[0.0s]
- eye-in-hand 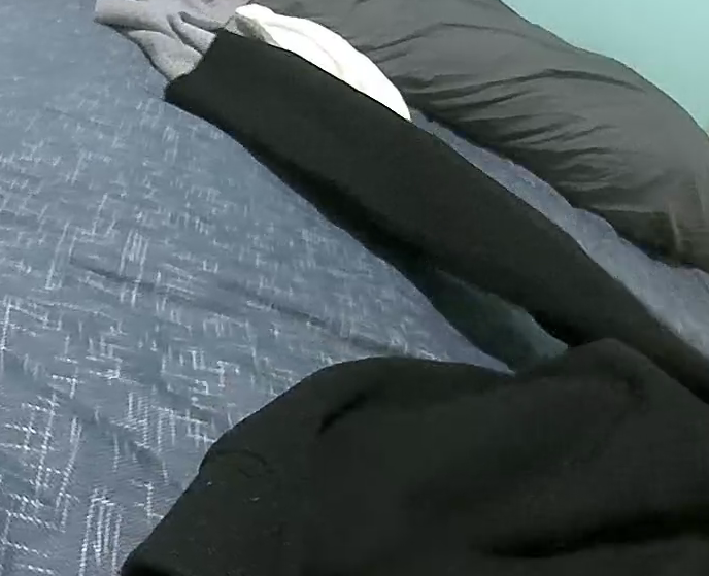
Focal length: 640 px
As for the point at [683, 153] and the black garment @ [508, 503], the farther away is the point at [683, 153].
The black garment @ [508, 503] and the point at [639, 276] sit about 78.5 cm from each other.
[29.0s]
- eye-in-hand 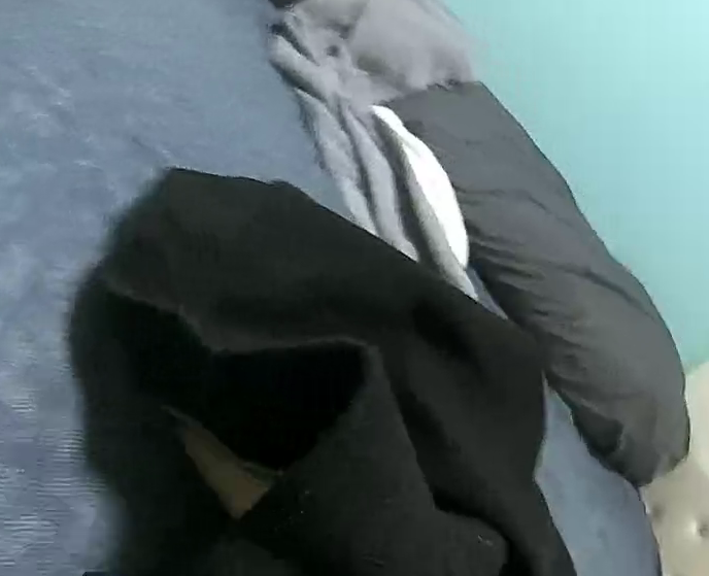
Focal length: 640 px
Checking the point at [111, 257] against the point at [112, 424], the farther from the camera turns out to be the point at [111, 257].
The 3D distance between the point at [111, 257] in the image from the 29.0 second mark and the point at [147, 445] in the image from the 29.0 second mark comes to 7.4 cm.
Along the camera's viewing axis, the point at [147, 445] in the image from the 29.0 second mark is 18.6 cm out.
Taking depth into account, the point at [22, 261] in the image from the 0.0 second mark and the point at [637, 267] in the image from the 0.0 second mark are 89.8 cm apart.
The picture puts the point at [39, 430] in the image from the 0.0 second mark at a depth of 17.3 cm.
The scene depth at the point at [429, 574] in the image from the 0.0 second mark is 18.1 cm.
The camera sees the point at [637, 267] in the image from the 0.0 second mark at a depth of 91.9 cm.
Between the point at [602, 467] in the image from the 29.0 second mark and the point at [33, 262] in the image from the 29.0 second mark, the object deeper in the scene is the point at [602, 467] in the image from the 29.0 second mark.
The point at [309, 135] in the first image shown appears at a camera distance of 44.2 cm.
